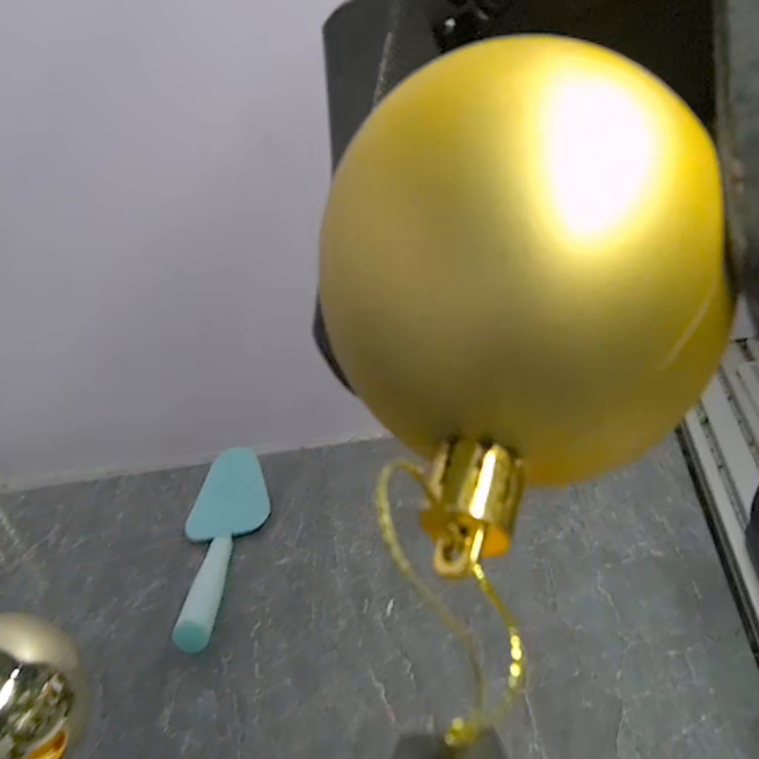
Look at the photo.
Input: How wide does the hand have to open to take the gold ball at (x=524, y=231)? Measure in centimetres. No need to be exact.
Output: 5 centimetres.
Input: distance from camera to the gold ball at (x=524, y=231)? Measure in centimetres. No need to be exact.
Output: 9 centimetres.
